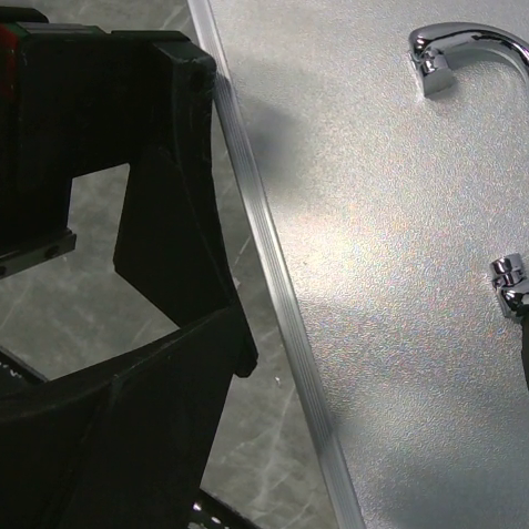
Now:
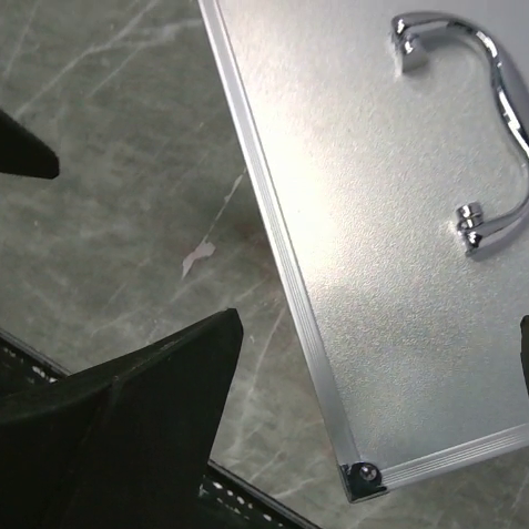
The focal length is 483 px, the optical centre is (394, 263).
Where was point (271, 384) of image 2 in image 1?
[298, 430]
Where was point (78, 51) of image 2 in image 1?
hidden
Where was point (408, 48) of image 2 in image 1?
[430, 67]
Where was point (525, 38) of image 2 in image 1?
out of view
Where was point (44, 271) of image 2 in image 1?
[73, 307]
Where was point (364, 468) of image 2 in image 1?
out of view
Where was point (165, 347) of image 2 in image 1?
on the gripper
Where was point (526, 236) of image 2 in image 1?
out of view
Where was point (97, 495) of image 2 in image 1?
on the gripper
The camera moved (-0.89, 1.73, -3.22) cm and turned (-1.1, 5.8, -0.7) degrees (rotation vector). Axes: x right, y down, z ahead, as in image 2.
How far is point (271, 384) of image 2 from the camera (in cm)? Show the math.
Same point in image 1: (298, 430)
Lens distortion: small
Corrected for the turn = (298, 430) rotated by (1.1, -5.8, 0.7) degrees = (245, 422)
Disparity in y = 422 - 384 = 38 px
Pixels from centre = 422 - 263 = 159 px
Depth = (focal length * move down - pixels from centre * move ahead) / disparity = (483 * 1.73 - 159 * (-3.22)) / 38 = (835.59 - (-511.98)) / 38 = 1347.57 / 38 = 35.5 cm
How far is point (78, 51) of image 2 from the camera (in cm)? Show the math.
Same point in image 1: hidden, so can't triangulate
Depth by eye ≈ 37.8 cm
